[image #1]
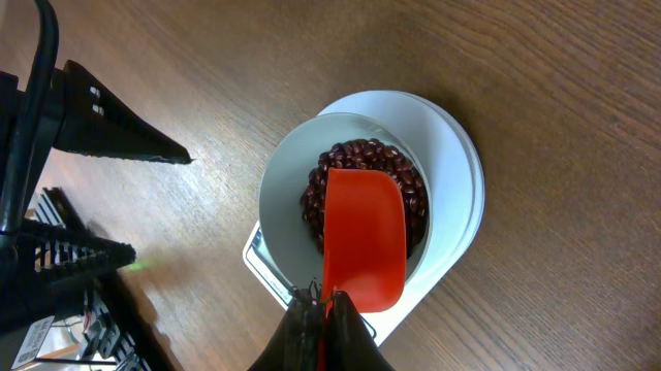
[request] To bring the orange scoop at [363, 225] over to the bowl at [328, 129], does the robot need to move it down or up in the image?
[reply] up
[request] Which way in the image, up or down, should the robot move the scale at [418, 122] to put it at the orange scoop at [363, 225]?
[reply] down
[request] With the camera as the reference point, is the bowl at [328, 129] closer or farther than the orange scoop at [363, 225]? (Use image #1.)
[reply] farther
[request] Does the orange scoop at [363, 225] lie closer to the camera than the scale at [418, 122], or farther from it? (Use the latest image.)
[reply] closer
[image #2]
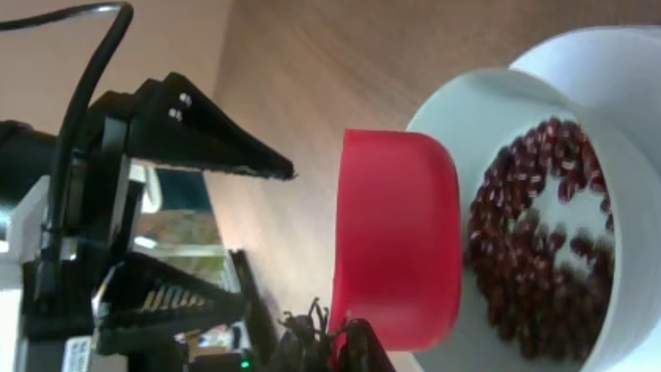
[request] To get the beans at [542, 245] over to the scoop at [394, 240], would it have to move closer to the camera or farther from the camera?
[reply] closer
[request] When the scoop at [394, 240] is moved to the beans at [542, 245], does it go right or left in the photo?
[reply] right
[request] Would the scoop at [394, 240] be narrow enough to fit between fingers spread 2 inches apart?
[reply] yes
